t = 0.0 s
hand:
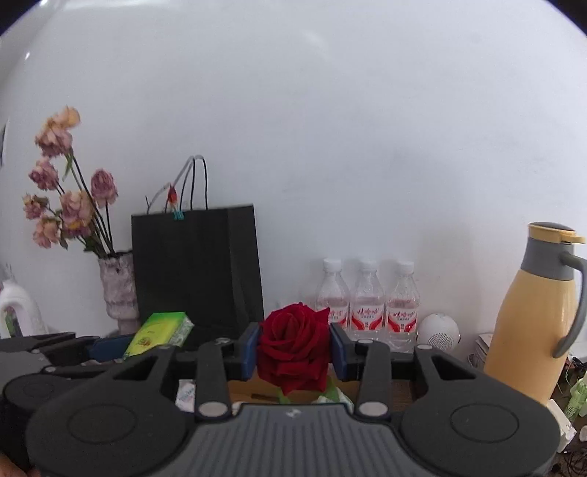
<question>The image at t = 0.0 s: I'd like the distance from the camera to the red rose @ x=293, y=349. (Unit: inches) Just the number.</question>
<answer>4.7</answer>
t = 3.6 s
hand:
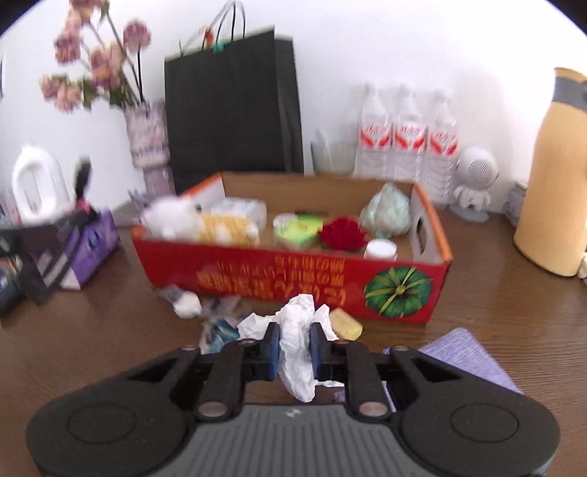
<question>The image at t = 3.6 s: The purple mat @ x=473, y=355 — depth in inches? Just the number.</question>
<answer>7.2</answer>
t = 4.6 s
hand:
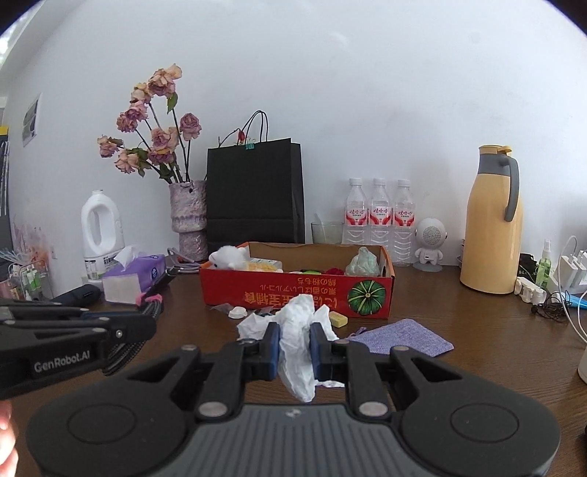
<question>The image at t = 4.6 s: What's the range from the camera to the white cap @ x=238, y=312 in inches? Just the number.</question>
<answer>16.8</answer>
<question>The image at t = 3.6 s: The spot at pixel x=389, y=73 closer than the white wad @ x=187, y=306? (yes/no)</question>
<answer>No</answer>
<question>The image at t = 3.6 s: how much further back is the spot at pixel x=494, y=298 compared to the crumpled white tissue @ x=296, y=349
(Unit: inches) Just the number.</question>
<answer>4.8</answer>
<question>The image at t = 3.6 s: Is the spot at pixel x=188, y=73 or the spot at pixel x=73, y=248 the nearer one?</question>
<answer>spot at pixel x=73, y=248</answer>
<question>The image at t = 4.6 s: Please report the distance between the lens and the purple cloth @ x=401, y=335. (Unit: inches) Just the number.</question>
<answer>13.4</answer>
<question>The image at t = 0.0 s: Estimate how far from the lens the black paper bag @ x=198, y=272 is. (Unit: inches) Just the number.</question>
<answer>17.6</answer>
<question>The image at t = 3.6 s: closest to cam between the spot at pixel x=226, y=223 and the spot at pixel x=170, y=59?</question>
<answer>spot at pixel x=226, y=223</answer>
